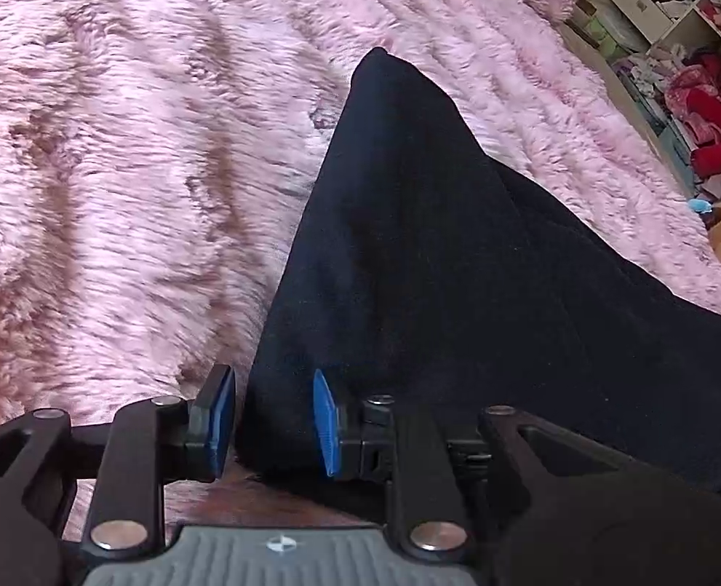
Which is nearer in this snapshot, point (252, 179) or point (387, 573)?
point (387, 573)

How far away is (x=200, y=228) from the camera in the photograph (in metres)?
0.19

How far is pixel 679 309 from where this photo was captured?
35.3 centimetres

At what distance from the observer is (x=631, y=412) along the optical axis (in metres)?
0.26

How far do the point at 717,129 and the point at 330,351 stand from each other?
86.86 inches

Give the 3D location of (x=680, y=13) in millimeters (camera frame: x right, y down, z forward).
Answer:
(1544, -1224, 1976)

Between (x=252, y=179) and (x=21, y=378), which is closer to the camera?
(x=21, y=378)

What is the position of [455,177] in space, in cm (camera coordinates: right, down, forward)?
(4.4, -5.1, 24.1)

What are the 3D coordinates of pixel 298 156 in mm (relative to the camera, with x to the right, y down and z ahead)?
(-28, -62, 244)

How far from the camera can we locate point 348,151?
21.7 centimetres

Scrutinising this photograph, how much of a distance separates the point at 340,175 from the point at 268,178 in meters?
0.04

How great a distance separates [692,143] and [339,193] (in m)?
2.13

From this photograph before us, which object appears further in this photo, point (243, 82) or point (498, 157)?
point (498, 157)

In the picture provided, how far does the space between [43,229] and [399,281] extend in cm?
12.7

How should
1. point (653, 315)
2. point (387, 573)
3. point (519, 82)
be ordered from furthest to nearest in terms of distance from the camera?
point (519, 82) > point (653, 315) > point (387, 573)

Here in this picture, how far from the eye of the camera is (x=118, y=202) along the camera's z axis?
0.584 feet

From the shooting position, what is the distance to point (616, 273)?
1.038 feet

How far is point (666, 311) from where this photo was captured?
337 millimetres

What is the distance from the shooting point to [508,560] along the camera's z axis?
5.8cm

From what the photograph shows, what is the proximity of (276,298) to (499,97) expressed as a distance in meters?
0.32

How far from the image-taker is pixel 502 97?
0.42 metres

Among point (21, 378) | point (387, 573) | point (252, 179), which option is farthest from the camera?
point (252, 179)

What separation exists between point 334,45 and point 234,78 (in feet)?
0.29
